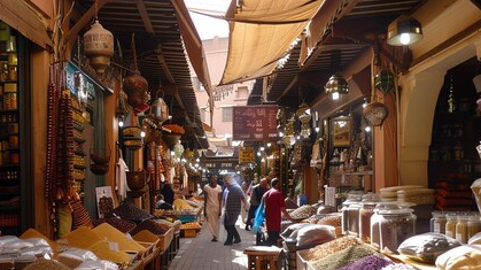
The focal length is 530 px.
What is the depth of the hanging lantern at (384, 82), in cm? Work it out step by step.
Opposite edges: (383, 69), (383, 93)
Actual size ≈ 31.7 cm
Size in the image = 93 - 69 = 24 px
Distance = focal length * actual size / size in the image = 530 * 31.7 / 24 = 700.0 cm
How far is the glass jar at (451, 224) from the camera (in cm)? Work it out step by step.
Opposite edges: (452, 212), (450, 237)
Actual size ≈ 21.9 cm
Size in the image = sqrt((452 - 450)^2 + (237 - 212)^2) = 25 px
Distance = focal length * actual size / size in the image = 530 * 21.9 / 25 = 464.3 cm
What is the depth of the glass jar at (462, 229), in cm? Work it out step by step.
Opposite edges: (461, 215), (461, 243)
Actual size ≈ 23.7 cm
Size in the image = 243 - 215 = 28 px
Distance = focal length * actual size / size in the image = 530 * 23.7 / 28 = 448.6 cm
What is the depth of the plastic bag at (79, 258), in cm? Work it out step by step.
Opposite edges: (55, 255), (97, 258)
Actual size ≈ 34.8 cm
Size in the image = sqrt((97 - 55)^2 + (258 - 255)^2) = 42 px
Distance = focal length * actual size / size in the image = 530 * 34.8 / 42 = 439.1 cm
